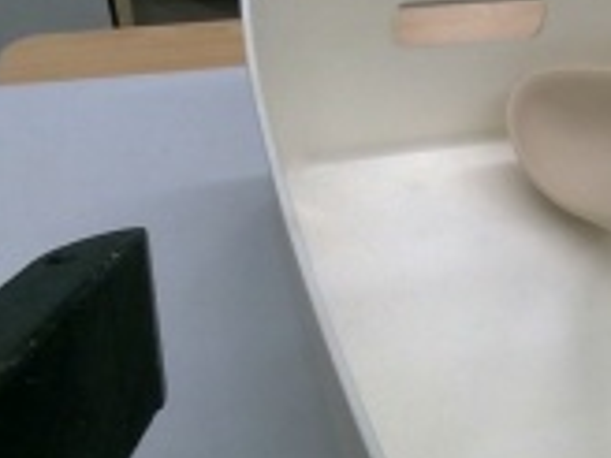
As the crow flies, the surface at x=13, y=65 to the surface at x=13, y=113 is 9 cm.
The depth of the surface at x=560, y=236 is 32 cm.
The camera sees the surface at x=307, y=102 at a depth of 35 cm.
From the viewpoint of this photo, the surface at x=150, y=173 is 37 cm away.
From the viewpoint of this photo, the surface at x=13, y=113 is 40 cm away.
